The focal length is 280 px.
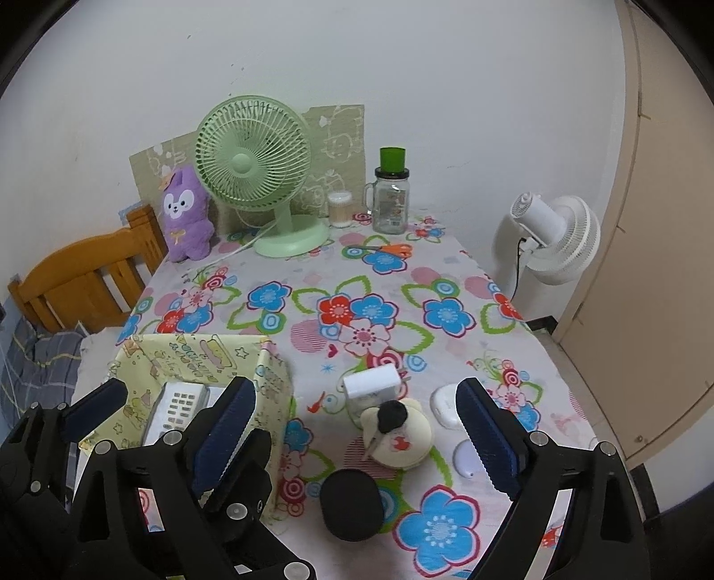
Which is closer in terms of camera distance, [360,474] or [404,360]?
[360,474]

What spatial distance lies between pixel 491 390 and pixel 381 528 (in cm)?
20.2

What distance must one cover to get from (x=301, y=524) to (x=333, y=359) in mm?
203

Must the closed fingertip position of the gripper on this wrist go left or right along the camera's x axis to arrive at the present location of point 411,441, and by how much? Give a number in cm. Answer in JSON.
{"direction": "right", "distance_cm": 5.6}

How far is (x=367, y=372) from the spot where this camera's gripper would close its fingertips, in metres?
0.148

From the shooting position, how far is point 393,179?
1.632ft

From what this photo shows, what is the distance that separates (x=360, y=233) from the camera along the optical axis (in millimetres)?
589

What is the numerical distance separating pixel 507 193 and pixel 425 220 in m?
0.332

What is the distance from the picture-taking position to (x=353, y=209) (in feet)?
2.200

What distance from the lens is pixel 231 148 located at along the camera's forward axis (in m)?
0.346

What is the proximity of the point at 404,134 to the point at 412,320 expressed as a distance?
468mm

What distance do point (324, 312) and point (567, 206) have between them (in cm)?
74.0

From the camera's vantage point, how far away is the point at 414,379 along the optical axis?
31.3cm

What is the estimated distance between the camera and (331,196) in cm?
58.2

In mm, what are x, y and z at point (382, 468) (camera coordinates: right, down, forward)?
(27, 161, 237)

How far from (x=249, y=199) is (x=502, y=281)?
0.908 metres

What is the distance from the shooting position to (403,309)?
0.403 meters

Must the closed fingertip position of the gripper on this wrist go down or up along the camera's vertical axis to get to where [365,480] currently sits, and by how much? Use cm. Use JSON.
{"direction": "down", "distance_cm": 12.1}

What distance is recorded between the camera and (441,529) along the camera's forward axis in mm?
181

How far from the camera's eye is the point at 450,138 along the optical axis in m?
0.578

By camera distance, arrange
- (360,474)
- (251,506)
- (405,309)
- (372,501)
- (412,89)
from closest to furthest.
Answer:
(251,506) → (372,501) → (360,474) → (405,309) → (412,89)

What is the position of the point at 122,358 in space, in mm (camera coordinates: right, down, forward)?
(-266, 61, 227)

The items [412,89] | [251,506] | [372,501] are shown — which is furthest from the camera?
[412,89]

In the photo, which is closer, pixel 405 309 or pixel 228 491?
pixel 228 491

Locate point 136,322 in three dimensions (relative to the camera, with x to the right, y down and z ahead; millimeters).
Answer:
(-419, 32, 404)

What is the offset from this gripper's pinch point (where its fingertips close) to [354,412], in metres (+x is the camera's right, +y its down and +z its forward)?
(-0.001, 0.079, 0.152)

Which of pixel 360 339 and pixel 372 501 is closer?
pixel 372 501
